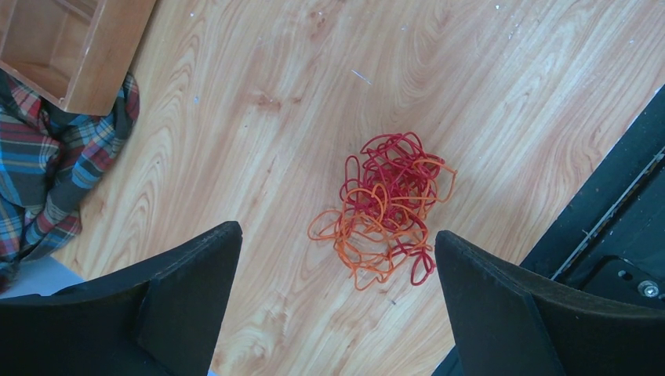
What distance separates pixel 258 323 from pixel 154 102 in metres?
0.270

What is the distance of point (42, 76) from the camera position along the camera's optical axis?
0.343m

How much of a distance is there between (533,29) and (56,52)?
0.470m

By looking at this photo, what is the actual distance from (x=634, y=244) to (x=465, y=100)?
7.31 inches

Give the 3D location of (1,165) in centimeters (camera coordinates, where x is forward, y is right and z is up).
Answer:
(35.9, -36.0, 2.8)

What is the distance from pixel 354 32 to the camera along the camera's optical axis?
0.304 m

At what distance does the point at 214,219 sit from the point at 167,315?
0.982 ft

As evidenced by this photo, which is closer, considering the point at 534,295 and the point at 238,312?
the point at 534,295

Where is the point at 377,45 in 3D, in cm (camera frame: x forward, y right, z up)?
(30.1, 3.5, 13.0)

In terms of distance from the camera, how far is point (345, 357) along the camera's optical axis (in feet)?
1.200

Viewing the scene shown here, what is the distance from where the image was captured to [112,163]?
0.391 metres

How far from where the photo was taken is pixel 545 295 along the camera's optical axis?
3.03 inches

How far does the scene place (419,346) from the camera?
1.126 ft

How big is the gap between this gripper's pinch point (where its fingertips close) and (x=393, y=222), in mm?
177

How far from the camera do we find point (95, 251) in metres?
0.422

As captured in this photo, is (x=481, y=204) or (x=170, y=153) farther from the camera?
(x=170, y=153)

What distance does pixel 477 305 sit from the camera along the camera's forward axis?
10.3 cm

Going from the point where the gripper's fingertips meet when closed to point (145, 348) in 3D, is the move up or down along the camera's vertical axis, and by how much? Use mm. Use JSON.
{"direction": "down", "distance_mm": 19}

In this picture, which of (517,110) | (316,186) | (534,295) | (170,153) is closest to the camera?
(534,295)

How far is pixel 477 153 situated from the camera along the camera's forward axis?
0.976 ft

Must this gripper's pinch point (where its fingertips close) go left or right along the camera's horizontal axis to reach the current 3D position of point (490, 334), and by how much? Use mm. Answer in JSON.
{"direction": "right", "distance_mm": 43}

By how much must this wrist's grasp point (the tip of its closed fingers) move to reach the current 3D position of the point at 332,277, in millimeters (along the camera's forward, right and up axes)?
(203, -5, -71)

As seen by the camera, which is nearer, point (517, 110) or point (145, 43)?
point (517, 110)

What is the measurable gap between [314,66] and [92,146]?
25.5 centimetres

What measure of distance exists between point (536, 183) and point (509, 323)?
24.6 centimetres

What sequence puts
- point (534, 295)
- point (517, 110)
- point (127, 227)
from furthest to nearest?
point (127, 227) → point (517, 110) → point (534, 295)

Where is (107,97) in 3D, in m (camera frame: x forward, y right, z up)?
(0.347, -0.239, 0.097)
